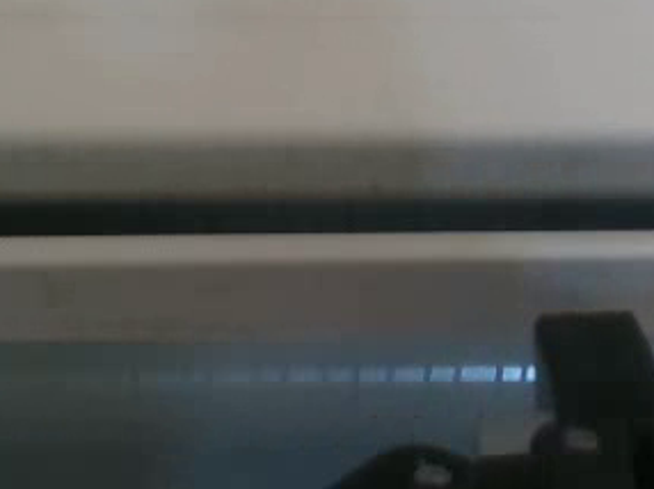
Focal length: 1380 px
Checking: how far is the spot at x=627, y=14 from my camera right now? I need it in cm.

18.6

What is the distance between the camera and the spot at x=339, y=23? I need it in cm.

18.5

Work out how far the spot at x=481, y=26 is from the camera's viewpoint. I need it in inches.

7.3

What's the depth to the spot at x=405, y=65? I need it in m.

0.183

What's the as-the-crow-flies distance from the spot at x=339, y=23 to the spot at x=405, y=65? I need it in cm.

1.1

